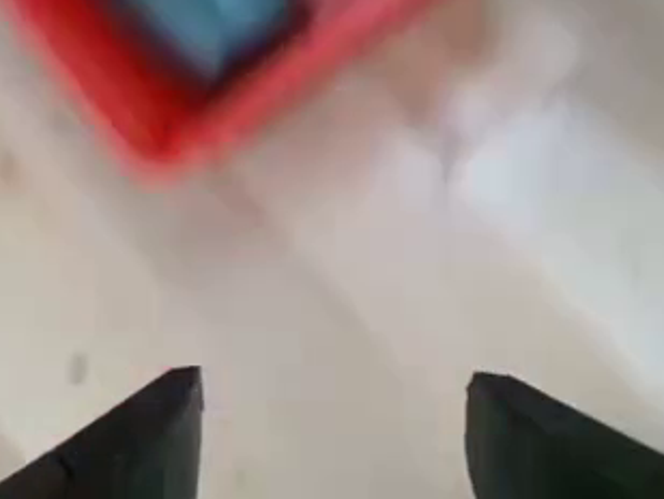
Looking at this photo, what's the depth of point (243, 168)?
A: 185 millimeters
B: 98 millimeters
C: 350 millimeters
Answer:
A
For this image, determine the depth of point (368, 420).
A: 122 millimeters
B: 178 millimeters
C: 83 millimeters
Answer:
B
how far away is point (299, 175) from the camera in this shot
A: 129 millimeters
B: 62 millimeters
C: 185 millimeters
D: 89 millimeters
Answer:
C
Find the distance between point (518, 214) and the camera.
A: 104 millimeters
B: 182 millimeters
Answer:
B
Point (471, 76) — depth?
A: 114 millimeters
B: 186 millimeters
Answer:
B
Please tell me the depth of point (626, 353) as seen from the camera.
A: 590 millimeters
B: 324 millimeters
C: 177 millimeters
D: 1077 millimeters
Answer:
C
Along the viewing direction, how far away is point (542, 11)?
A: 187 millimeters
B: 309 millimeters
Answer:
A
